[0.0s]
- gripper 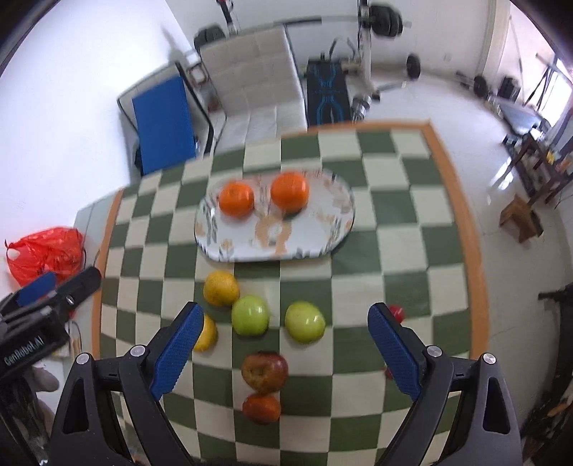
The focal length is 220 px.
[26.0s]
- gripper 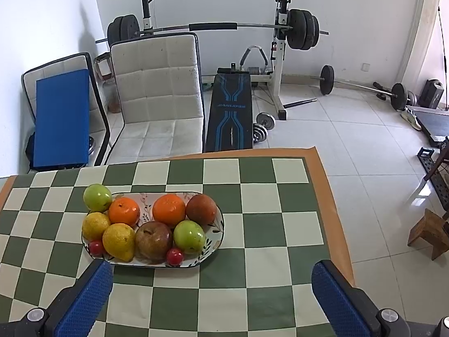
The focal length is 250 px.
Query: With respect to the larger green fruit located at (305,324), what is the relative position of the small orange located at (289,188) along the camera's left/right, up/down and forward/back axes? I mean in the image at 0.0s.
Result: Left: 1.9 cm; up: 19.0 cm; forward: 5.7 cm.
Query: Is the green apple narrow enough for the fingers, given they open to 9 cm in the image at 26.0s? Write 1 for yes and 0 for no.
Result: 1
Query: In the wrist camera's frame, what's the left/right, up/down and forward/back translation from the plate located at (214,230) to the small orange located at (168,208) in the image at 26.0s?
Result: Left: 8.1 cm; up: 4.1 cm; back: 1.2 cm.
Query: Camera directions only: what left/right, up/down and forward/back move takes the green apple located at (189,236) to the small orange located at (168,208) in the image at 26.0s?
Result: Left: 3.9 cm; up: 4.3 cm; forward: 3.5 cm.
